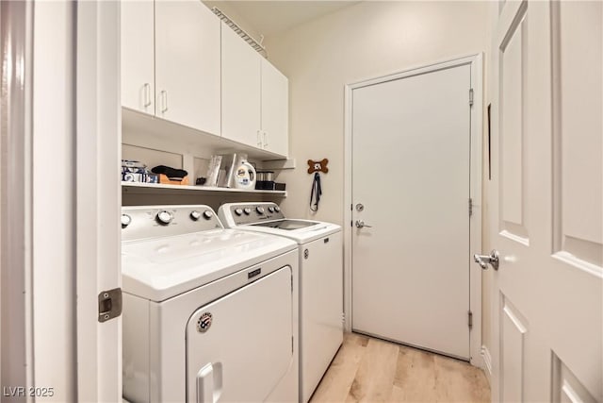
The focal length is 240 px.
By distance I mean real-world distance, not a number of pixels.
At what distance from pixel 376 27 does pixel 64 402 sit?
2.65m

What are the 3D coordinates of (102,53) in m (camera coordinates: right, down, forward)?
(-0.36, -0.26, 0.44)

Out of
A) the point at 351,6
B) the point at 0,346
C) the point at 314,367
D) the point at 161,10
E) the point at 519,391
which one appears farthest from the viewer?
the point at 351,6

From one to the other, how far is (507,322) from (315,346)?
1.00 meters

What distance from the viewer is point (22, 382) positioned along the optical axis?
0.36m

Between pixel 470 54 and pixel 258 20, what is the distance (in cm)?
183

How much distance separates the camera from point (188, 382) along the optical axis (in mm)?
716

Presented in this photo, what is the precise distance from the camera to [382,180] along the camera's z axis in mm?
2051

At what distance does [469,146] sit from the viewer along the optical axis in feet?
5.78

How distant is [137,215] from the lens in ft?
3.99

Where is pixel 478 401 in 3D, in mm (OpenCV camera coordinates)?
(1053, 1190, 1459)

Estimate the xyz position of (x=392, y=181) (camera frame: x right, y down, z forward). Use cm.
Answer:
(75, -16, 202)

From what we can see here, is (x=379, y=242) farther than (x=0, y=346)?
Yes

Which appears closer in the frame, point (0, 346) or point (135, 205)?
point (0, 346)

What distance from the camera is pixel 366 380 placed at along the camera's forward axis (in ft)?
5.29

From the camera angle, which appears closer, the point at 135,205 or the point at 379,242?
the point at 135,205

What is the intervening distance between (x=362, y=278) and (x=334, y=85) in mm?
1758

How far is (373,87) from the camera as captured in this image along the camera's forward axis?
2.09 metres

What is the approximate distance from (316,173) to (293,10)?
4.82 feet

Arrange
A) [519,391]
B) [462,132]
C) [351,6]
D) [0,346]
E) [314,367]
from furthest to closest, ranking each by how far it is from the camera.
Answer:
[351,6], [462,132], [314,367], [519,391], [0,346]

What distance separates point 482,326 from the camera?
1.74 m

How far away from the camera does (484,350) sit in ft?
5.57

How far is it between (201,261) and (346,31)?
2.31 metres
